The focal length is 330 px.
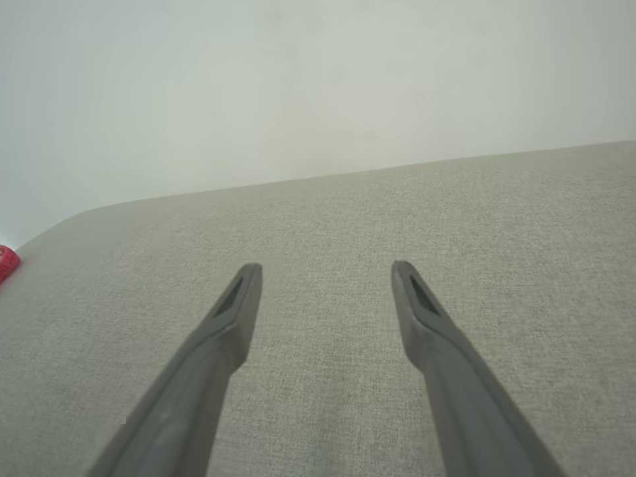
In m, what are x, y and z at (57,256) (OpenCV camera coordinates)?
(-0.328, 0.023, 0.420)

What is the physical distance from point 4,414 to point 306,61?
1.853ft

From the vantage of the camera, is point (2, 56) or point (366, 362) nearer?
point (366, 362)

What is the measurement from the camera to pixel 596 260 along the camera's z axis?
196 millimetres

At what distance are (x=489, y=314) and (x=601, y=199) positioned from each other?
164 mm

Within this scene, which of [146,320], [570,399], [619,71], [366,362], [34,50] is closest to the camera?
[570,399]

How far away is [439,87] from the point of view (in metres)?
0.52

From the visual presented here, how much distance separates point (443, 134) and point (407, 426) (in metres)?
0.51

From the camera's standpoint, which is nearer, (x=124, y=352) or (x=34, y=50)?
(x=124, y=352)

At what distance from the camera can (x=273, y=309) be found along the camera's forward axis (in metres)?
0.24

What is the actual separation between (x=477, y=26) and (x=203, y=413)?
1.910 ft

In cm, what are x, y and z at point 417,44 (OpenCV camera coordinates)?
(15.0, -29.2, 49.6)

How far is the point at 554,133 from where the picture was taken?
0.51 meters

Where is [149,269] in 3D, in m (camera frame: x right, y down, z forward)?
(-0.165, 0.031, 0.326)

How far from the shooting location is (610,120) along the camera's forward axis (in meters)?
0.47

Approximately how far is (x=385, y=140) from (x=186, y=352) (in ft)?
1.86

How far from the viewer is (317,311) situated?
8.74 inches

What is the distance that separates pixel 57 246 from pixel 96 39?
40.4 cm

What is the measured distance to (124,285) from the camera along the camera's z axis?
31.5 centimetres

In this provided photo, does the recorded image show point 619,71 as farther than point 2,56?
No

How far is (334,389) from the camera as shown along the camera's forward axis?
0.17 metres

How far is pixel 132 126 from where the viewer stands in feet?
2.27

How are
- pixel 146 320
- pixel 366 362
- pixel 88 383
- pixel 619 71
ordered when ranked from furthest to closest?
1. pixel 619 71
2. pixel 146 320
3. pixel 88 383
4. pixel 366 362
